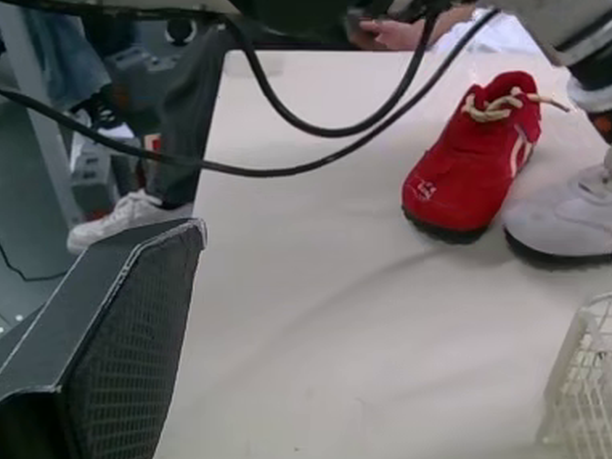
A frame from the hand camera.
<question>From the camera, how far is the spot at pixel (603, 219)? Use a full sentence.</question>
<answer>The spot at pixel (603, 219) has a depth from the camera of 37.3 centimetres.</answer>
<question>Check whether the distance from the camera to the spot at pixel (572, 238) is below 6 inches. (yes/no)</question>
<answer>No</answer>
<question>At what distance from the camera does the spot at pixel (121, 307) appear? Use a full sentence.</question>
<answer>The distance from the camera to the spot at pixel (121, 307) is 7.4 centimetres.</answer>
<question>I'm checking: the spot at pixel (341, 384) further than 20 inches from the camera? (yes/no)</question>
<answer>No</answer>
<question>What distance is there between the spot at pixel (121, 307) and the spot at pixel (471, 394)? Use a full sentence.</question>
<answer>Measured point to point, the spot at pixel (121, 307) and the spot at pixel (471, 394) are 29.3 centimetres apart.</answer>
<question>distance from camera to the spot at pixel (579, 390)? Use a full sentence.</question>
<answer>The spot at pixel (579, 390) is at a depth of 29.9 centimetres.</answer>
